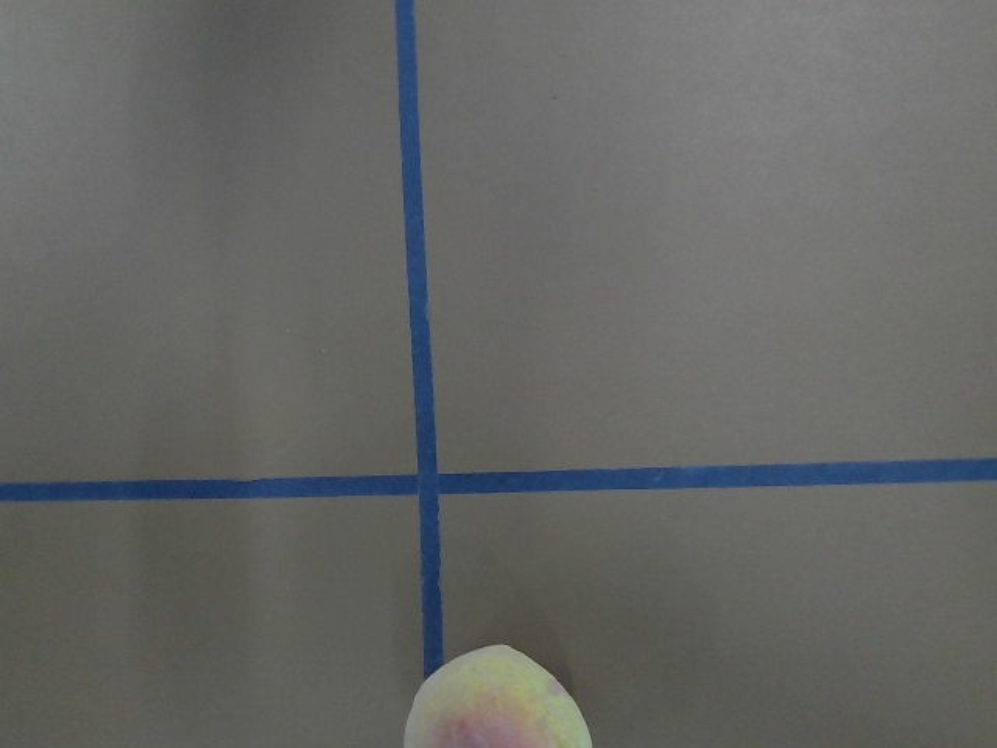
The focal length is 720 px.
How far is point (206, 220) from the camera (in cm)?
37.7
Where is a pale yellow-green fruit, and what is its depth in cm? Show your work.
Pixel: (489, 700)
Edge pixels: (416, 696), (569, 696)
Span in the image = 569 - 416 = 153 px
Actual span ≈ 6.4 cm
Depth = focal length * actual span / span in the image = 720 * 6.4 / 153 = 30.1 cm
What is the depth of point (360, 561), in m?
0.351
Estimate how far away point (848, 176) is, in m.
0.327
